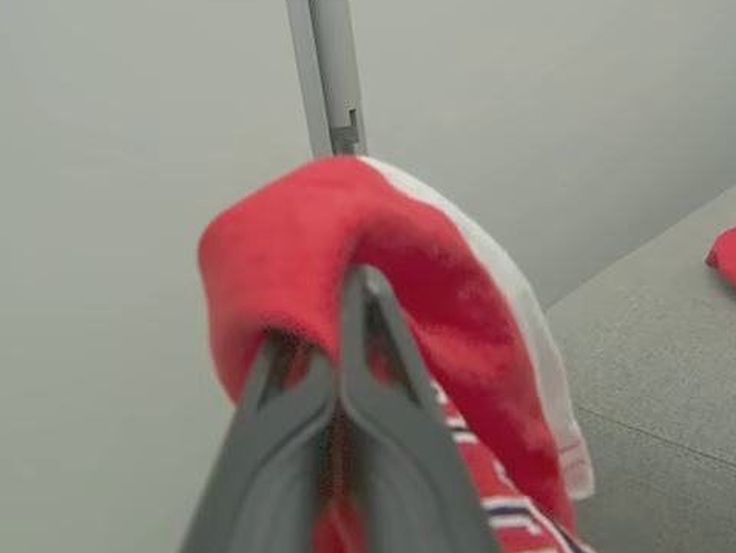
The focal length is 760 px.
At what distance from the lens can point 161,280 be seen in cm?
63.4

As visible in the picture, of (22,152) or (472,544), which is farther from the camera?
(22,152)

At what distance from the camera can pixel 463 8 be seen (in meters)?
0.844

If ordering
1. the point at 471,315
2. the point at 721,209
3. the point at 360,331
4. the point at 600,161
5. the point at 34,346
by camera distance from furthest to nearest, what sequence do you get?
the point at 600,161 > the point at 721,209 > the point at 34,346 > the point at 471,315 > the point at 360,331

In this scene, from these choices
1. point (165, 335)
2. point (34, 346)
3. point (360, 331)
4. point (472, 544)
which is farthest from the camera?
point (165, 335)

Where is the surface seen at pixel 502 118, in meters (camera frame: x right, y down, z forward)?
(0.163, -0.196, 0.930)

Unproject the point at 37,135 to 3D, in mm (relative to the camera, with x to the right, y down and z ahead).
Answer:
(-240, -103, 539)

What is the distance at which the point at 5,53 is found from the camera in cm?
51.3

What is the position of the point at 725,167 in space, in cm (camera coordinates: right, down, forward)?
(67.9, -20.9, 144.8)

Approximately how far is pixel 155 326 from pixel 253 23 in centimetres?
27.5

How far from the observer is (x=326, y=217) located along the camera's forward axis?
94mm

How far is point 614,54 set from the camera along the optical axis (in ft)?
3.567

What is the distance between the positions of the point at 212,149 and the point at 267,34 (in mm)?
116

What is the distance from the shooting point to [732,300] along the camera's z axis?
1.877 feet

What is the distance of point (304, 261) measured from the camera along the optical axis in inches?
3.47

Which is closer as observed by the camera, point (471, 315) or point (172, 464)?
point (471, 315)

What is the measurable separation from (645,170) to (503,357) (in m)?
1.197

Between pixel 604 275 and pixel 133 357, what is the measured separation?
422 millimetres

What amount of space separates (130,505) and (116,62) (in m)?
0.370

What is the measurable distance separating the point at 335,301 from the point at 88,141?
1.761 ft

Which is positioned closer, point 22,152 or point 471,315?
point 471,315

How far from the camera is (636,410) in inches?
20.15

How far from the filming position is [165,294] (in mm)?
641
